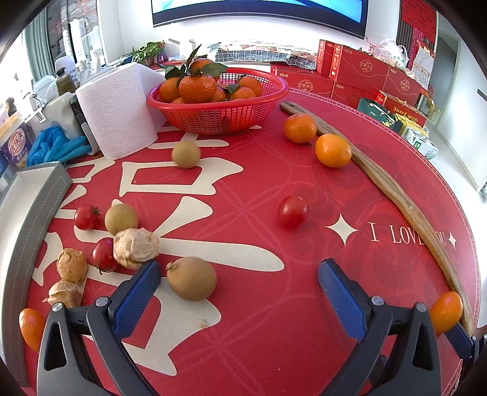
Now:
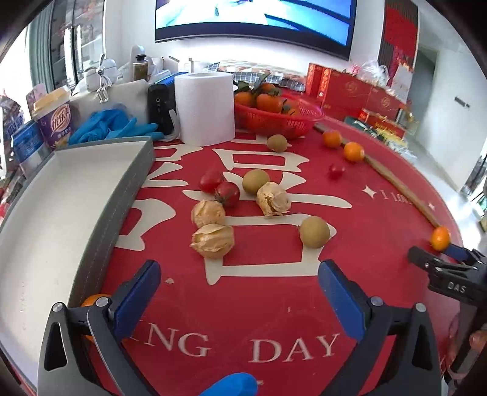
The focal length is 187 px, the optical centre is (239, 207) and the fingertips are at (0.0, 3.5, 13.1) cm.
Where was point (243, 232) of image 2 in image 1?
[96, 292]
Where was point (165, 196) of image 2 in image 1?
[63, 230]
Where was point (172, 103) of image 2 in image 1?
[83, 115]
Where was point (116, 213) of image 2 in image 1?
[27, 251]
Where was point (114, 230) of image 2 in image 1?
[26, 265]
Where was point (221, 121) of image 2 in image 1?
[129, 127]
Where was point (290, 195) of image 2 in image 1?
[170, 242]
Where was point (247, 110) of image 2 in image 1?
[159, 105]
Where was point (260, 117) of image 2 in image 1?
[174, 113]
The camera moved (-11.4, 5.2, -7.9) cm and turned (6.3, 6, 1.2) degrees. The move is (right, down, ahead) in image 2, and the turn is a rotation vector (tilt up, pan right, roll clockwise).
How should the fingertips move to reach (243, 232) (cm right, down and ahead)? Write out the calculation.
Match in image 1: (96, 292)
Lens distortion: too large to triangulate
Depth by eye ≈ 15.8 cm
Right of the camera = (x - centre x) × depth / focal length = (243 - 239) × 15.8 / 187 = 0.3 cm
Down from the camera = (y - centre y) × depth / focal length = (232 - 207) × 15.8 / 187 = 2.1 cm
From the fingertips = (right, down, depth) - fingertips = (0.3, 2.1, 15.8) - (0.0, 3.5, 13.1) = (0.3, -1.4, 2.7) cm
Between the fingers? no
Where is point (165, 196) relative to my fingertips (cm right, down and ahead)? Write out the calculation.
Match in image 1: (63, 230)
Lens distortion: too large to triangulate
Depth by eye ≈ 18.1 cm
Right of the camera ≈ -7.6 cm
Down from the camera ≈ -1.2 cm
From the fingertips = (right, down, depth) - fingertips = (-7.6, -1.2, 18.1) - (0.0, 3.5, 13.1) = (-7.6, -4.7, 5.0) cm
Between the fingers? no
